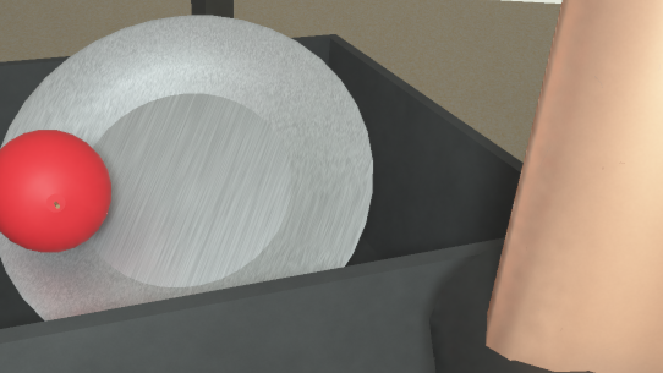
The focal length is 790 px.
[request] Pixel x=396, y=174 or the plate at x=198, y=165: which one is farther away from the camera?
[reply] pixel x=396, y=174
[request] Q: distance between pixel x=21, y=252 and the plate at x=198, y=165?
[reply] 5.4 inches
[request] Estimate the camera's range to pixel x=203, y=6.
[reply] 73.5 inches
[request] What's the length of the vector from pixel x=246, y=299 to pixel x=396, y=174?
[reply] 13.0 inches
[request] I want to know how far pixel x=246, y=299 is from the camera.
[reply] 15.4 inches
